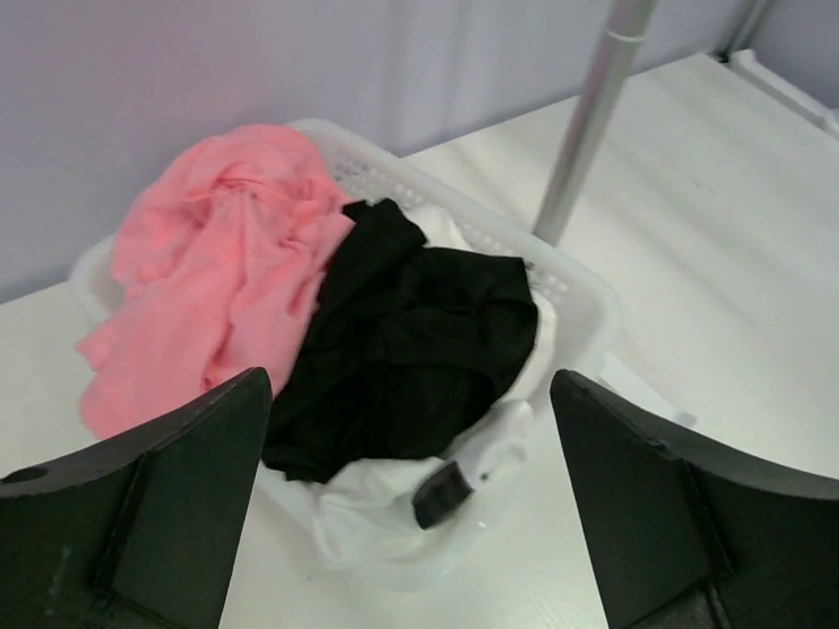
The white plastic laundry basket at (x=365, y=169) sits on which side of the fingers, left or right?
Left
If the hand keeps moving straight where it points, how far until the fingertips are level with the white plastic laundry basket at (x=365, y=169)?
32.1 cm
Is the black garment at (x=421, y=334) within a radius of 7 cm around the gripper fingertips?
Nope
